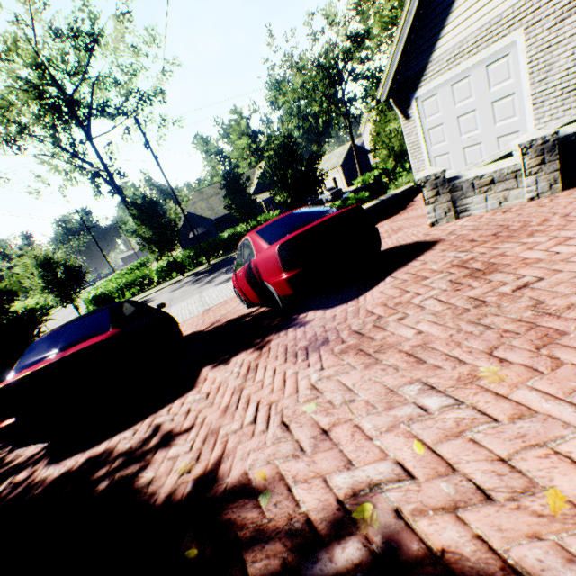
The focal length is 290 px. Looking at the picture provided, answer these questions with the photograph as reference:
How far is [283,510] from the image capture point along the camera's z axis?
1613mm

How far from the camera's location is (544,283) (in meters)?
2.49

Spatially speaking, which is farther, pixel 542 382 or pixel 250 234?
pixel 250 234

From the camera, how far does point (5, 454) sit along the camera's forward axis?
5.11 metres

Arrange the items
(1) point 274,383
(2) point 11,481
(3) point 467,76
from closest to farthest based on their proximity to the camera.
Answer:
(1) point 274,383 < (2) point 11,481 < (3) point 467,76

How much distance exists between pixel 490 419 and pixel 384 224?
8225mm

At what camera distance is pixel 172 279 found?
25.7 meters

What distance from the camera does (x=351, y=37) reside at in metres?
25.4

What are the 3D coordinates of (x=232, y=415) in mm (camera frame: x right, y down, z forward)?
(-525, 1207, 2730)

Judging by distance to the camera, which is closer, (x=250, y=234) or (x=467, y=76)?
(x=250, y=234)

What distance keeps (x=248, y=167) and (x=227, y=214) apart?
44870 mm

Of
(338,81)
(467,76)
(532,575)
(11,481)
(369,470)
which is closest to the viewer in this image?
(532,575)

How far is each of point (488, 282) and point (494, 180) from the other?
102 inches

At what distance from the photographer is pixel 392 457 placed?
1.64 meters

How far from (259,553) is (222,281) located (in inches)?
618

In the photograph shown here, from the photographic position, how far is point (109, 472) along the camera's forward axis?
9.36 feet

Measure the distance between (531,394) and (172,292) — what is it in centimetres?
2044

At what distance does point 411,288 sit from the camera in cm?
338

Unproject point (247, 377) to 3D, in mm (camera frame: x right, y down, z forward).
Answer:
(-477, 1043, 3354)

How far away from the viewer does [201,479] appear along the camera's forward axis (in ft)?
6.95

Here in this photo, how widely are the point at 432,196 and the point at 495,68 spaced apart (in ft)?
18.7

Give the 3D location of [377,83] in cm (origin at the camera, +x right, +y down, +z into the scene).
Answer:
(529, -1209, 1700)

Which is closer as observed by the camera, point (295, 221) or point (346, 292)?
point (346, 292)
